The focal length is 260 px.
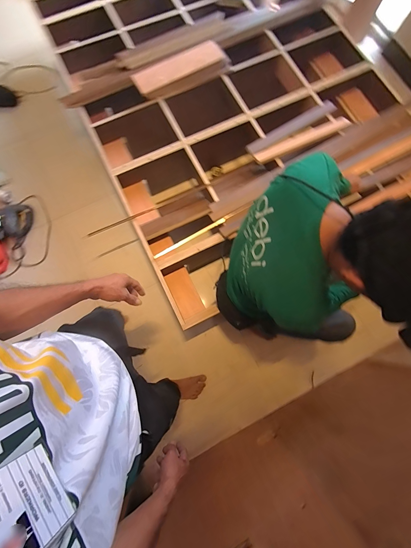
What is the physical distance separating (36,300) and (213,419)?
3.829 feet

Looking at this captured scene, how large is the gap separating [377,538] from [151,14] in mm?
2344

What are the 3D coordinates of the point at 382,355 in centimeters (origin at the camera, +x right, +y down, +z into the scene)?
(88.5, 40.7, 133.7)

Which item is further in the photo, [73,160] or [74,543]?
[73,160]

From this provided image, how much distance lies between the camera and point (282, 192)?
613 mm

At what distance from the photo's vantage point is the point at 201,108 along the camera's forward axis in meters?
1.518

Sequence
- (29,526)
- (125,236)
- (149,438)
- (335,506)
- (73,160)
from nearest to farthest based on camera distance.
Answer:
1. (29,526)
2. (149,438)
3. (335,506)
4. (125,236)
5. (73,160)

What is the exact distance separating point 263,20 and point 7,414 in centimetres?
198.0

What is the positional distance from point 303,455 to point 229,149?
4.798 feet

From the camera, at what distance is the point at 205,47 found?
1.326 meters

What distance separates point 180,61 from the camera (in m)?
1.309

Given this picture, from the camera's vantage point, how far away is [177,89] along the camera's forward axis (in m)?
1.378

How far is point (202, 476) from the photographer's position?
96.5cm

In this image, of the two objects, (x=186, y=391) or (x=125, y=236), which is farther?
(x=125, y=236)

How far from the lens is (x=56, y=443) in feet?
0.760

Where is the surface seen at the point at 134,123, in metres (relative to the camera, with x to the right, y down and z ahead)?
(-0.388, -0.817, 1.407)

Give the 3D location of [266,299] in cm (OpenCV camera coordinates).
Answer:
(15.1, 6.5, 65.2)

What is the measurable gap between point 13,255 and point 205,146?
1.228 m

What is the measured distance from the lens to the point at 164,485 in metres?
0.561

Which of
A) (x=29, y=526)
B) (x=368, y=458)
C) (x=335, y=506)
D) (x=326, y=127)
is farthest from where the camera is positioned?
(x=326, y=127)

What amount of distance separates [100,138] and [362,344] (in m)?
1.767

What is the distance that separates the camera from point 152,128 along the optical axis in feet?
4.808
